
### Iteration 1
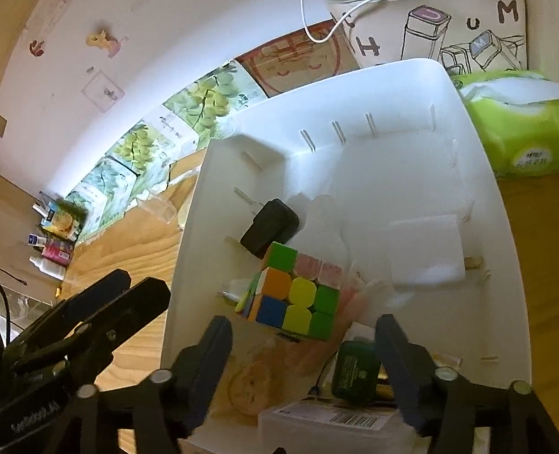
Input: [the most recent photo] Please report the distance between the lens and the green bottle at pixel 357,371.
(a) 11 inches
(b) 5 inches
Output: b

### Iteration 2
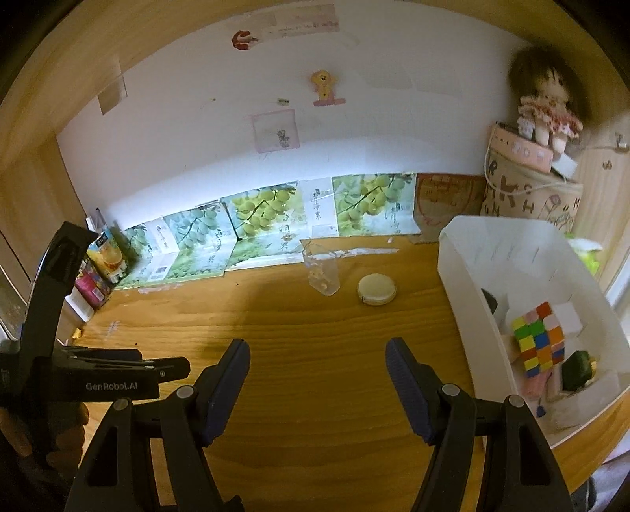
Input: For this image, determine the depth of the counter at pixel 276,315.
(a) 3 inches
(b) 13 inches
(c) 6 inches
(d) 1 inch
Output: b

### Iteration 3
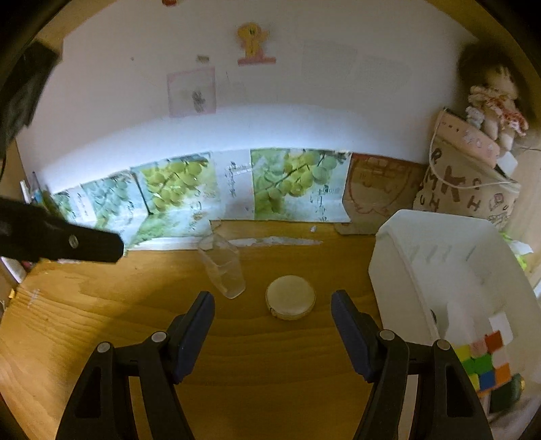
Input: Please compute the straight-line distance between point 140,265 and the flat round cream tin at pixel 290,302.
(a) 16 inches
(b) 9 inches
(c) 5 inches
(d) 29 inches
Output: b
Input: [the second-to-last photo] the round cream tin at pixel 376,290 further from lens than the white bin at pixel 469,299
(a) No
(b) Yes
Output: b
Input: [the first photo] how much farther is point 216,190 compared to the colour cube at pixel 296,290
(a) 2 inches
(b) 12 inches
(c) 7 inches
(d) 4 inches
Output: d
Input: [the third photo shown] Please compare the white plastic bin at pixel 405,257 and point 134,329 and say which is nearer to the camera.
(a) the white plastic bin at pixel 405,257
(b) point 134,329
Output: a
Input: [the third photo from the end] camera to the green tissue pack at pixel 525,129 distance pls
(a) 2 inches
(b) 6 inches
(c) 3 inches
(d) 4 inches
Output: b
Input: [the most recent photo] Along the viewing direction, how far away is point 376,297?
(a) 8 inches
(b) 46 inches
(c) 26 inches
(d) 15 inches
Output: a
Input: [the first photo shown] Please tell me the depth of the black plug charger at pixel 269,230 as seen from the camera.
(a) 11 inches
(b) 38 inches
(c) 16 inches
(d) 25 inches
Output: a
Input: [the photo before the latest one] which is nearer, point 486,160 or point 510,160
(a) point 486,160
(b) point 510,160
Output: b
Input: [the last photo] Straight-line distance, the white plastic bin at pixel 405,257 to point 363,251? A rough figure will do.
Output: 5 inches
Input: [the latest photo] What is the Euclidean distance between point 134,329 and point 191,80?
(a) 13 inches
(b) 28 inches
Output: a
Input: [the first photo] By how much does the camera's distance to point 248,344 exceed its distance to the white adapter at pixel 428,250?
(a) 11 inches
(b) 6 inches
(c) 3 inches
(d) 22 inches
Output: c
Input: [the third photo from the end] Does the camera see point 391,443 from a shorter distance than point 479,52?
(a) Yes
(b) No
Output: a
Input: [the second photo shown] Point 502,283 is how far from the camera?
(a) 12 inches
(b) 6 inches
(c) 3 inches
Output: a
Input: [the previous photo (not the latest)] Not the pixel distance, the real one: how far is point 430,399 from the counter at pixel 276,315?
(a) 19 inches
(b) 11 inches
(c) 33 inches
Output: b
